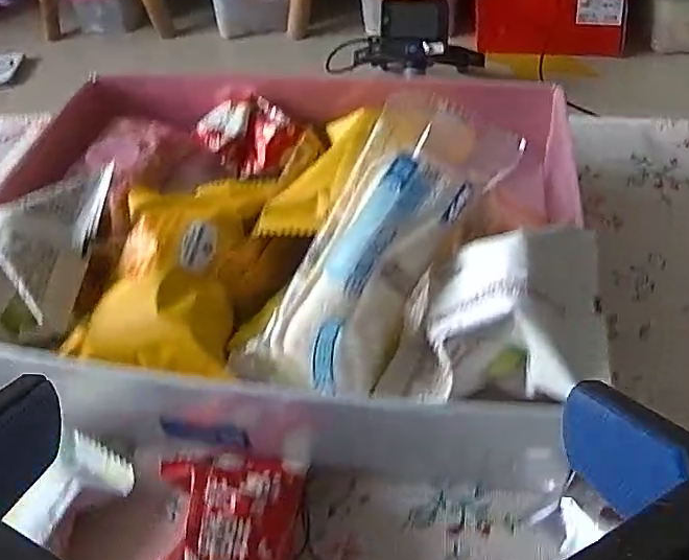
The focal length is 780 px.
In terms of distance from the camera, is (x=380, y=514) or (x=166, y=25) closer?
(x=380, y=514)

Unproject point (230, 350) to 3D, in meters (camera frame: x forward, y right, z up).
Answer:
(0.280, -0.041, -0.026)

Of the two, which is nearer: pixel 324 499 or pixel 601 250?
pixel 324 499

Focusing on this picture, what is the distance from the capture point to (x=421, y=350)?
0.266m

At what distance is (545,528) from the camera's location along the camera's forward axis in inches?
9.57

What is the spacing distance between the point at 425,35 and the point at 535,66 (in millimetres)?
224

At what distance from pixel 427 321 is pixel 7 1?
3.747ft

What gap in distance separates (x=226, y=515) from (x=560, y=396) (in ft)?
0.346

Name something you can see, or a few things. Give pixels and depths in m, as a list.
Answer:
- red packet (229,522): 0.217 m

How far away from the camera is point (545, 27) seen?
1.054 meters

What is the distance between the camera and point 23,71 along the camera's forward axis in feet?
3.834

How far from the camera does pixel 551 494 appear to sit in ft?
0.825

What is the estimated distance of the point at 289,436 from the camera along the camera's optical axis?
0.816ft

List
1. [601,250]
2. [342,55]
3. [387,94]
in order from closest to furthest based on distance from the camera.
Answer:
[601,250] → [387,94] → [342,55]

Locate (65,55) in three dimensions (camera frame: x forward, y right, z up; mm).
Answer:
(1190, -463, 364)

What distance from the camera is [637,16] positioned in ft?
3.506

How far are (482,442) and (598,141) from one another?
0.223 m

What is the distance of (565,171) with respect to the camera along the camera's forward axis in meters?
0.318
